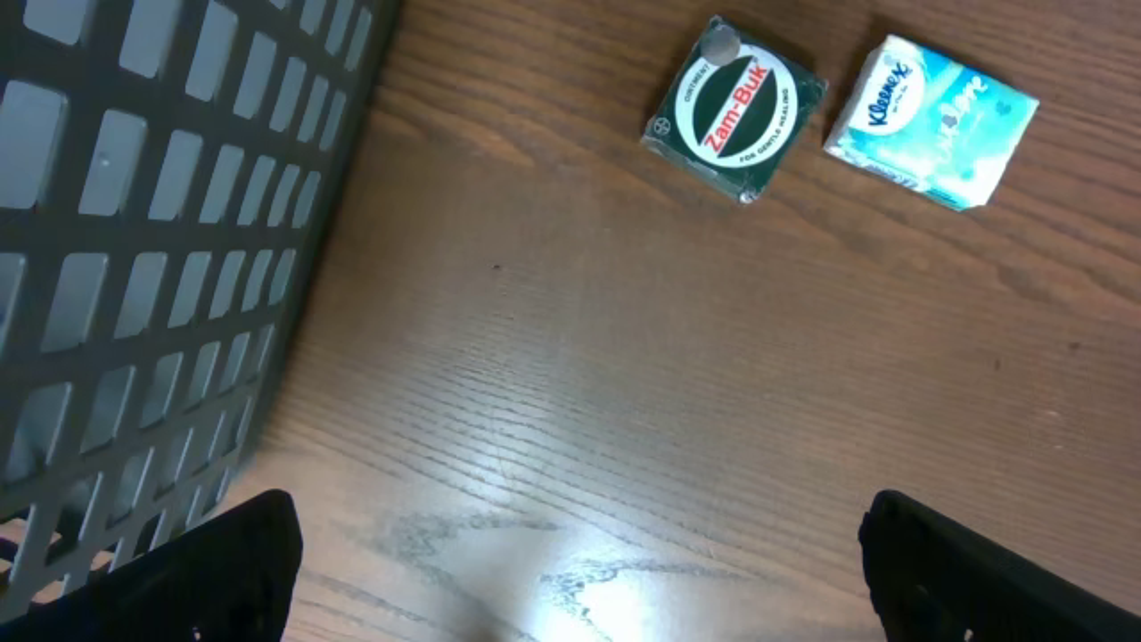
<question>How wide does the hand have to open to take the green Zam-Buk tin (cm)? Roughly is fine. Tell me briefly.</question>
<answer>About 6cm, judging by the image.</answer>
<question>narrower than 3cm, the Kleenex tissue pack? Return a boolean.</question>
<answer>false</answer>
